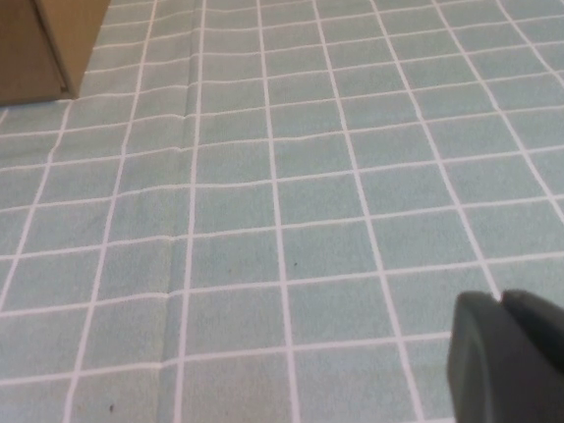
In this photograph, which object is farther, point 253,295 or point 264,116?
point 264,116

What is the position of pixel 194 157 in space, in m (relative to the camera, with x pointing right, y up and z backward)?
(-0.053, 0.033, -0.360)

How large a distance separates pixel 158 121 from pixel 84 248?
116 mm

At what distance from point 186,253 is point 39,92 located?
198mm

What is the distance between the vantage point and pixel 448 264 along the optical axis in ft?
0.93

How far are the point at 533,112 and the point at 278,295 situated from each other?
0.20m

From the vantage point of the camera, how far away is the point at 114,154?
1.214ft

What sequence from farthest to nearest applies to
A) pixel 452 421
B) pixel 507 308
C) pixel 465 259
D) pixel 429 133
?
pixel 429 133, pixel 465 259, pixel 452 421, pixel 507 308

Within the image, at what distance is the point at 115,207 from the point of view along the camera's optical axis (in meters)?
0.33

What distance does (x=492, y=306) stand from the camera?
4.15 inches

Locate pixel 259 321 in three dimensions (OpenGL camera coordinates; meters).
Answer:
(-0.010, -0.050, -0.267)

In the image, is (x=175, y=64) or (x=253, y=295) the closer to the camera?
(x=253, y=295)

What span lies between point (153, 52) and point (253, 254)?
23.5cm

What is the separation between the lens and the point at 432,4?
0.47 metres

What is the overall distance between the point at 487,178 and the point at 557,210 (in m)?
0.04

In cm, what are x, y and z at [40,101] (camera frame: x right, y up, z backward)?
(-17.1, 7.8, -42.2)

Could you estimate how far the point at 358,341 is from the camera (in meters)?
0.26

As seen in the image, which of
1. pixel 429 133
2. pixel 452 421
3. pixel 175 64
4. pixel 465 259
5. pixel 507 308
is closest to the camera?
pixel 507 308

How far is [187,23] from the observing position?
49.2 centimetres

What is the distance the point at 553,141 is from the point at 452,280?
12.1 cm

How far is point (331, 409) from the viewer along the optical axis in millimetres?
234

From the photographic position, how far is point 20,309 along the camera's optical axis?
0.28 meters
